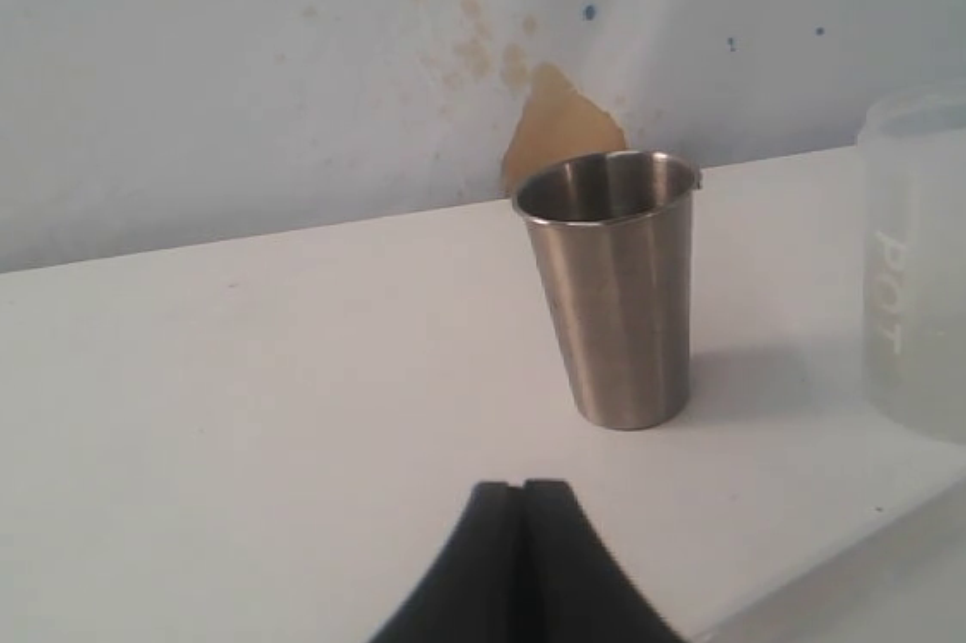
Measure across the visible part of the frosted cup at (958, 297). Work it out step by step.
Physical size ≈ 16.7 cm
Edges: (958, 83), (958, 440)
Apparent size = 440 − 83 = 357 px
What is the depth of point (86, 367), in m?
0.600
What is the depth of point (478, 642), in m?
0.076
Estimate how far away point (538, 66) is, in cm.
73.7
